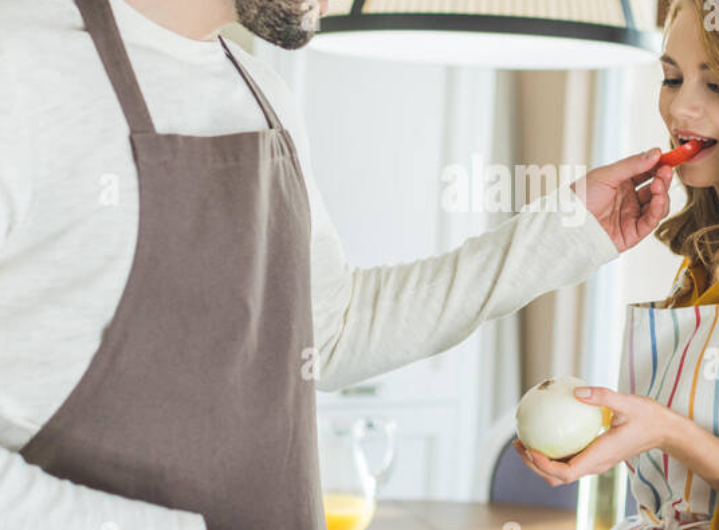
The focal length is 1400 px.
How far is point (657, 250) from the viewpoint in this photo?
538cm

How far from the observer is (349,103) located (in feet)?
12.7

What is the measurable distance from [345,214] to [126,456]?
9.20 feet

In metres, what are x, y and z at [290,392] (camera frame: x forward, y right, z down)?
(1.20, -0.06, 0.11)

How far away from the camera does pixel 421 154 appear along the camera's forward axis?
3982 mm

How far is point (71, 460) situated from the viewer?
1.09 meters

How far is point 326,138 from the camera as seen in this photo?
385cm

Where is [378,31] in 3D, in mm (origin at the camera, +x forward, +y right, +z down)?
(1817, 26, -302)

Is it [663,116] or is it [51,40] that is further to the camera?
[663,116]

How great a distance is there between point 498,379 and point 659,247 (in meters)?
1.45

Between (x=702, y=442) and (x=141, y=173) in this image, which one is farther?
(x=702, y=442)

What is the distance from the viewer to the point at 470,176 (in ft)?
13.3

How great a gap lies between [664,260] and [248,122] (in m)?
4.35

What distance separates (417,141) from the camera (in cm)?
397

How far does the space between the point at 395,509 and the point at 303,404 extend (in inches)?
70.0

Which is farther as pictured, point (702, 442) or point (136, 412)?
point (702, 442)

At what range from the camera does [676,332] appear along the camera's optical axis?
162 cm

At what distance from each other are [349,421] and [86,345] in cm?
282

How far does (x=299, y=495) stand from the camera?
1211mm

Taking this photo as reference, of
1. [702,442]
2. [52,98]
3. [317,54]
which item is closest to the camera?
[52,98]

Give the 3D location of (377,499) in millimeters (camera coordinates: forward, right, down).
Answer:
(3146, 42, 525)

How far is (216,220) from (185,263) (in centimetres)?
4

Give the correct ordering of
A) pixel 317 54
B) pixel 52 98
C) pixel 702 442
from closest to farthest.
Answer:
pixel 52 98, pixel 702 442, pixel 317 54
